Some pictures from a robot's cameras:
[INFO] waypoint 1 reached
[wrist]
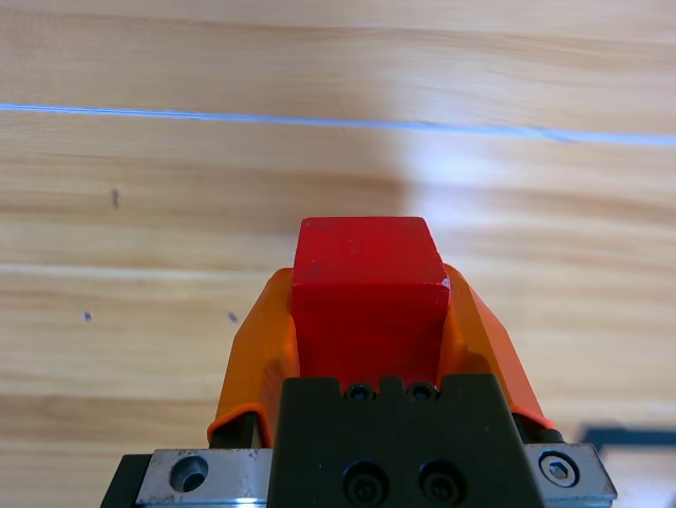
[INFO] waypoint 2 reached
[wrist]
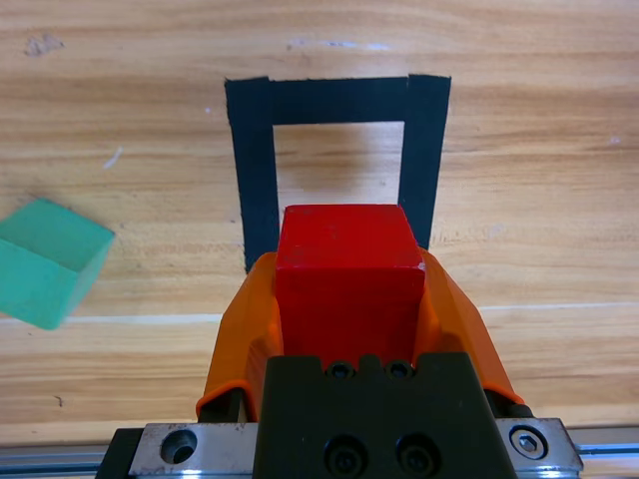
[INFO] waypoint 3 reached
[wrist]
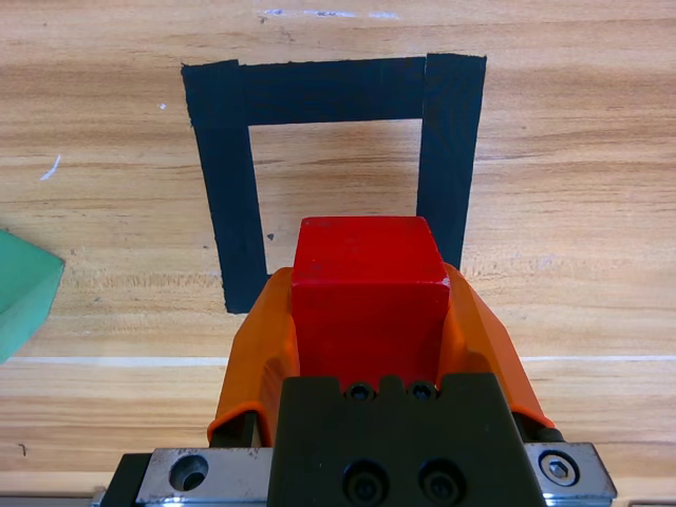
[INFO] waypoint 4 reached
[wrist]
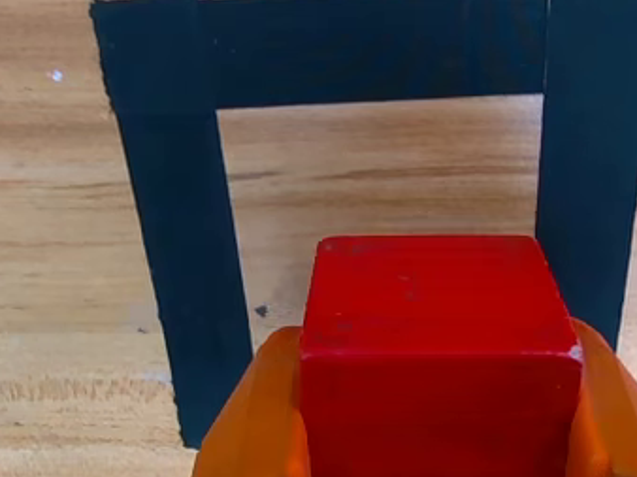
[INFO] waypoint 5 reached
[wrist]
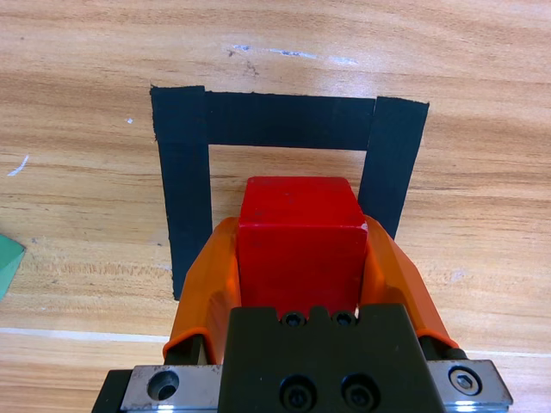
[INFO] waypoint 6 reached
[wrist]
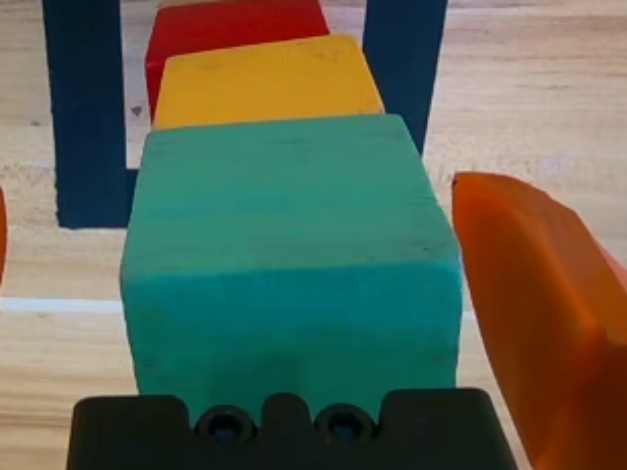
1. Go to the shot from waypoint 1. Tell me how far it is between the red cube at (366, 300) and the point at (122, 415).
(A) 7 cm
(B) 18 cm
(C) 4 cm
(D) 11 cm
(B)
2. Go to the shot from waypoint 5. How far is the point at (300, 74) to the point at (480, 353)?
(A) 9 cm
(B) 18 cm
(B)
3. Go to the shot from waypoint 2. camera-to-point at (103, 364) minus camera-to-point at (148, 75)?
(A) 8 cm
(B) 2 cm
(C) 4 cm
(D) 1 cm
(A)
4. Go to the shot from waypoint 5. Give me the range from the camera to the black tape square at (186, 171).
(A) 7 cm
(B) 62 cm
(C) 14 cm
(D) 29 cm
(C)
